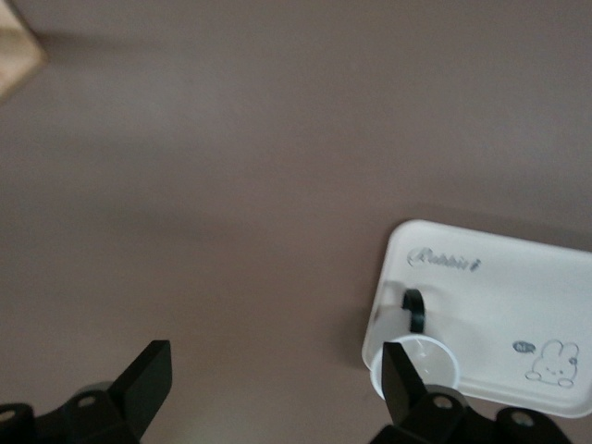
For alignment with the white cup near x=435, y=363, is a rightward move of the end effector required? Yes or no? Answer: yes
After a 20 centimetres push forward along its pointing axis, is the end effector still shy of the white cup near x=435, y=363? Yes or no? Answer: yes
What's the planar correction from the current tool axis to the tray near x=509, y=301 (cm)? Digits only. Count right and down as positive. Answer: 27.5, 5.7
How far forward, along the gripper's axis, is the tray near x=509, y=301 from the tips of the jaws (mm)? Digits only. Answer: 281
